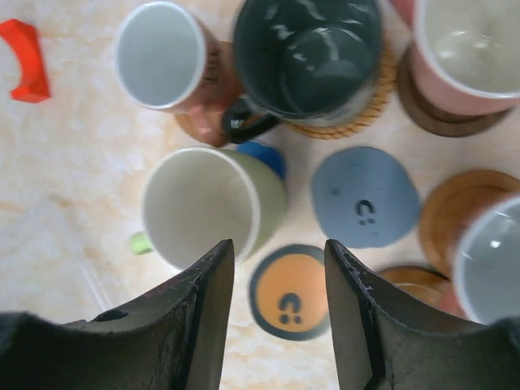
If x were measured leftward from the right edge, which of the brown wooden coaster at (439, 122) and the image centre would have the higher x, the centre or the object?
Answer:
the centre
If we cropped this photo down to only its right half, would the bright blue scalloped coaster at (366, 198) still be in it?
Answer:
yes
